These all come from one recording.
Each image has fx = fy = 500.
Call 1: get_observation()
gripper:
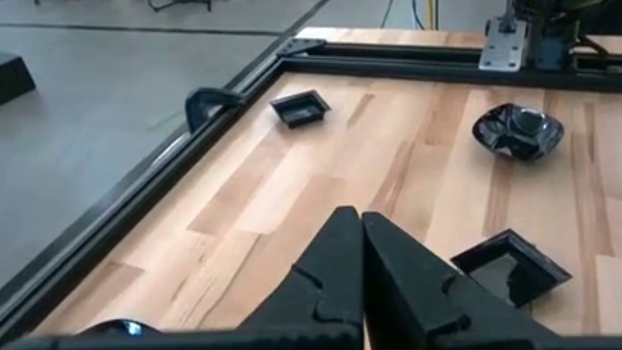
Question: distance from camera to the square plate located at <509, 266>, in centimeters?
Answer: 37.7 cm

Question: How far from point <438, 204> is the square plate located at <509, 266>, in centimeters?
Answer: 9.9 cm

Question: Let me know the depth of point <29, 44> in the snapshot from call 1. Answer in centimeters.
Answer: 371.1 cm

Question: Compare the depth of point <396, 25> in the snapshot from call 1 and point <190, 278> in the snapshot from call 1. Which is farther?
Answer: point <396, 25> in the snapshot from call 1

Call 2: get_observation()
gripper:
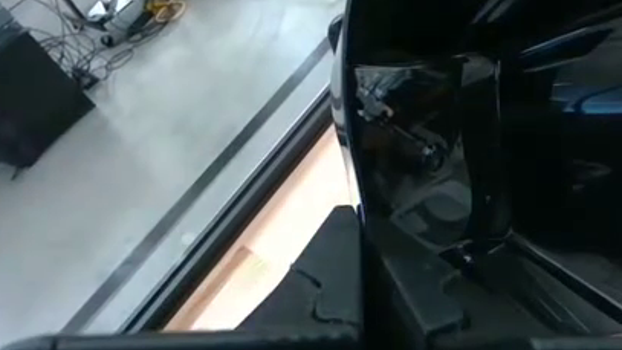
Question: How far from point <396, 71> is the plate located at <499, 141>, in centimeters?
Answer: 3.7 cm

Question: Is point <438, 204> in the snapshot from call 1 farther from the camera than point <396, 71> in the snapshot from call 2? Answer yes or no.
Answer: yes

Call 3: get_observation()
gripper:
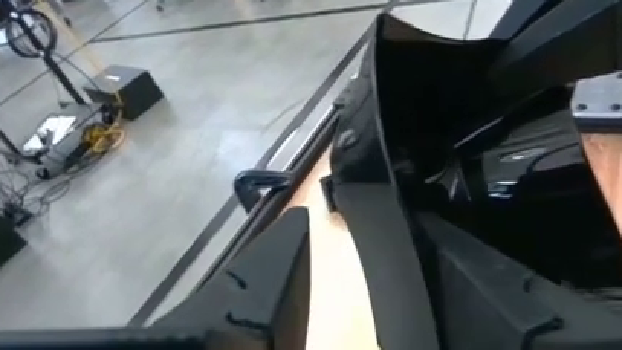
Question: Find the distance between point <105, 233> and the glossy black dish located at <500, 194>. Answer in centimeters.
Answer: 239.9 cm

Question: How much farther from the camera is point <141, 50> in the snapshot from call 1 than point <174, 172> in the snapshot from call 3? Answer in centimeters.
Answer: 90.3 cm

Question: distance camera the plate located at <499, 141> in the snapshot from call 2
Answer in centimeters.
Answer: 13.4 cm

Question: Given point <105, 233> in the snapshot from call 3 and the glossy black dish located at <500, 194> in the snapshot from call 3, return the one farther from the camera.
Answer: point <105, 233> in the snapshot from call 3

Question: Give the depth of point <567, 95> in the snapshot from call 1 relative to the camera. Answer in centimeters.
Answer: 58.3 cm

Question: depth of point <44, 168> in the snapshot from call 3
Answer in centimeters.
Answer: 290.3 cm

